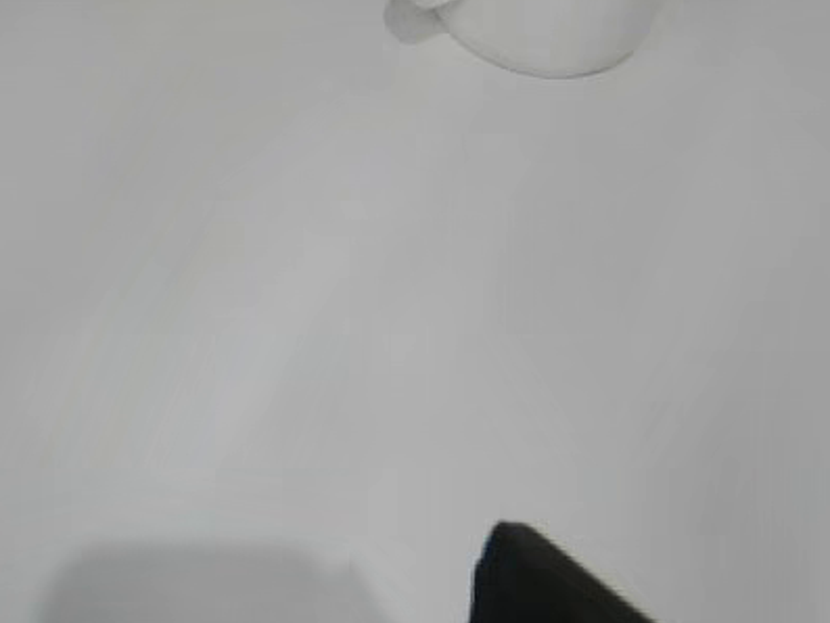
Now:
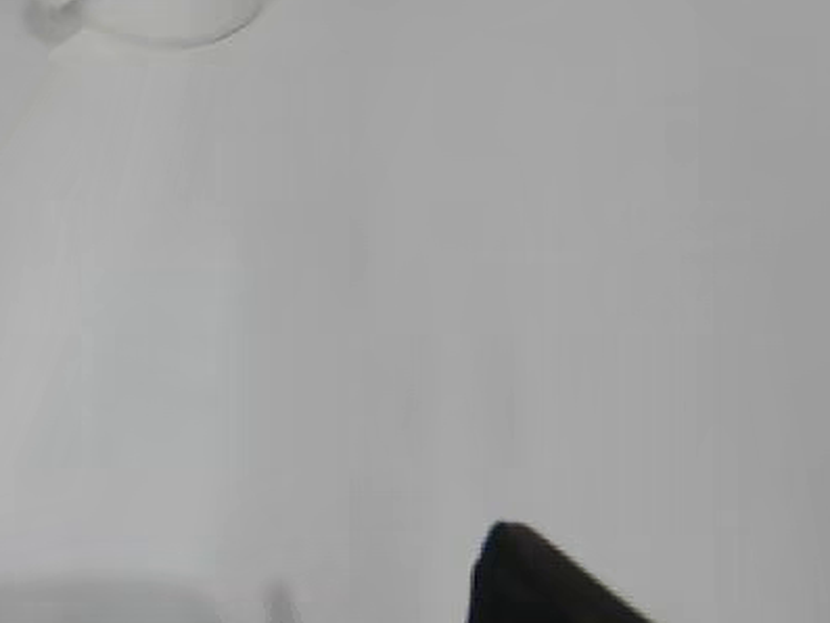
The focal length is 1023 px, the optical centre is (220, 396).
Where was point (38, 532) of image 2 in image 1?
[273, 521]
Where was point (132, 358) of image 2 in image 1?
[407, 378]
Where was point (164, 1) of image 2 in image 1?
[537, 26]
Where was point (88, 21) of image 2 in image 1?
[451, 30]
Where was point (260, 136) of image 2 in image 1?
[596, 187]
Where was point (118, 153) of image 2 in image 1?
[445, 169]
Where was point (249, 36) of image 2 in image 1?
[612, 81]
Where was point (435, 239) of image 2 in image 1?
[761, 344]
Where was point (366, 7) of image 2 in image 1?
[747, 80]
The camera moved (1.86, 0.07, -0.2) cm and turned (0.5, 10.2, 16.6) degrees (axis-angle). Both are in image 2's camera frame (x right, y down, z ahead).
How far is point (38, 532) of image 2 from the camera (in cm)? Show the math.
Match in image 1: (273, 521)
Lens distortion: small
With the camera's turn undone = (273, 521) rotated by (-0.5, -10.2, -16.6) degrees = (128, 536)
Parallax in x = 128 - 38 = 90 px
Pixels from centre = 128 - 220 = -92 px
Depth = (focal length * move right - pixels from centre * move ahead) / parallax = (1023 * 1.86 - (-92) * (-0.2)) / 90 = (1902.78 - 18.4) / 90 = 1884.38 / 90 = 20.9 cm
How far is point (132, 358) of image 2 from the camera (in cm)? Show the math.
Match in image 1: (407, 378)
Lens distortion: small
With the camera's turn undone = (407, 378) rotated by (-0.5, -10.2, -16.6) degrees = (214, 361)
Parallax in x = 214 - 132 = 82 px
Pixels from centre = 214 - 220 = -6 px
Depth = (focal length * move right - pixels from centre * move ahead) / parallax = (1023 * 1.86 - (-6) * (-0.2)) / 82 = (1902.78 - 1.2) / 82 = 1901.58 / 82 = 23.2 cm
